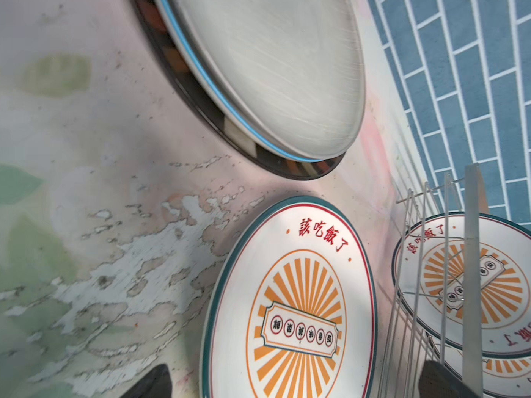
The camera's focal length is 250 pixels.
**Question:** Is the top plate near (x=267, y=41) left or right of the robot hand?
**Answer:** left

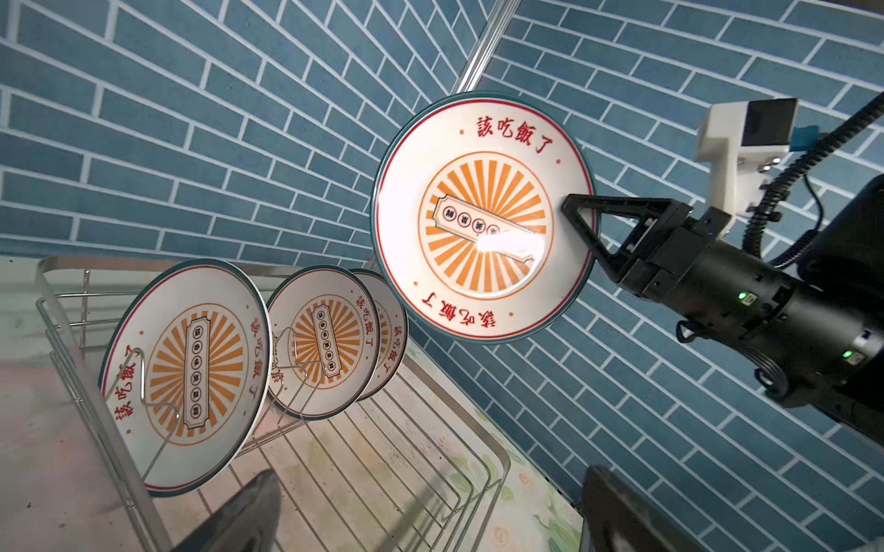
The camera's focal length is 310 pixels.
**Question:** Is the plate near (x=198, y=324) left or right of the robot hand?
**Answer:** left

